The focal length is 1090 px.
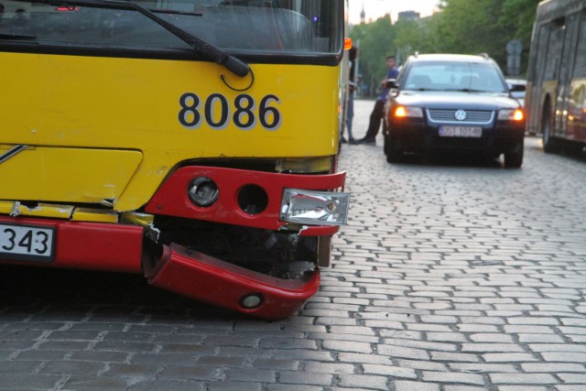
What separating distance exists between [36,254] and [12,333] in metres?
0.37

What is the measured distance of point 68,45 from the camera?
191 inches

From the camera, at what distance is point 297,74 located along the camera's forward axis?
16.2 feet

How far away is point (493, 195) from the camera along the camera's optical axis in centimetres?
1199

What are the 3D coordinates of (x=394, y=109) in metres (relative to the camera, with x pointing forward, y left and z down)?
(16.52, -1.53, -1.30)

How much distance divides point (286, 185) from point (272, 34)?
2.28ft

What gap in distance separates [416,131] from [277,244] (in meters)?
11.0

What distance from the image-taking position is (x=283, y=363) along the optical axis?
4469 millimetres

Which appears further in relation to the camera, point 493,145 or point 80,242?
point 493,145

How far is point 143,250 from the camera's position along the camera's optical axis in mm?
5051

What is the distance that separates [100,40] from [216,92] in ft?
1.87

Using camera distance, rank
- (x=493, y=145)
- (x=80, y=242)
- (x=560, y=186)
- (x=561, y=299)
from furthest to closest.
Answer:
(x=493, y=145), (x=560, y=186), (x=561, y=299), (x=80, y=242)

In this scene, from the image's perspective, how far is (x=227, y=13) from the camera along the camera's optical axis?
4.95 m

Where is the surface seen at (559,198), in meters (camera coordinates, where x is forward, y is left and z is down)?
(11.85, -2.90, 0.03)

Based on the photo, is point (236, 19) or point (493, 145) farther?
point (493, 145)

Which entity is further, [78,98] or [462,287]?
[462,287]

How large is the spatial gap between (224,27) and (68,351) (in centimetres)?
159

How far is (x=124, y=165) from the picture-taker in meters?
4.92

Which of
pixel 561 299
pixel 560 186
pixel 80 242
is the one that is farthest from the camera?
pixel 560 186

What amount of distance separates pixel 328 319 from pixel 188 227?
84 centimetres

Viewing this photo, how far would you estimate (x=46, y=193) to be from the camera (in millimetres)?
4938

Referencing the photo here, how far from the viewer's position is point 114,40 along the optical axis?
192 inches

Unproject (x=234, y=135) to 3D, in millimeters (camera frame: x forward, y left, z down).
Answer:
(4945, 264, -270)
